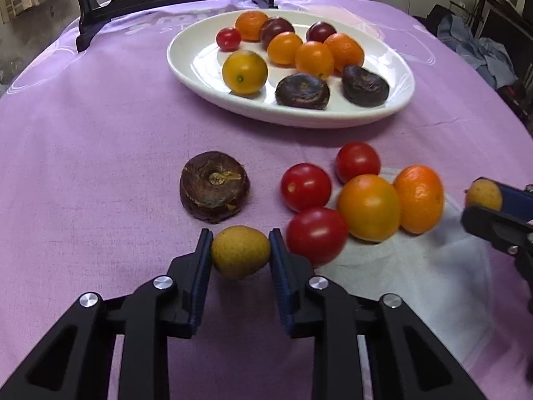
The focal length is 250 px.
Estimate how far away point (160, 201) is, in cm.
14.8
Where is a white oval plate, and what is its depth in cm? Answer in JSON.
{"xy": [195, 65], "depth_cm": 23.3}
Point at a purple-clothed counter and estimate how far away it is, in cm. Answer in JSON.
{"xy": [63, 153], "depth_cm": 17.2}
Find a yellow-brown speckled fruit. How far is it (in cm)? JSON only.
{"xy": [240, 252], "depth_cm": 10.4}
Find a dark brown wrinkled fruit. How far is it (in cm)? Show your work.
Location: (214, 186)
Endpoints: (200, 220), (226, 153)
Apparent span = √((226 - 200)² + (220 - 153)²) = 72 px
Actual span ≈ 4.2 cm
Depth = focal length × actual span / apparent span = 250 × 4.2 / 72 = 14.6 cm
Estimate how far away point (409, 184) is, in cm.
12.3
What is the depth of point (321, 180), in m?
0.131
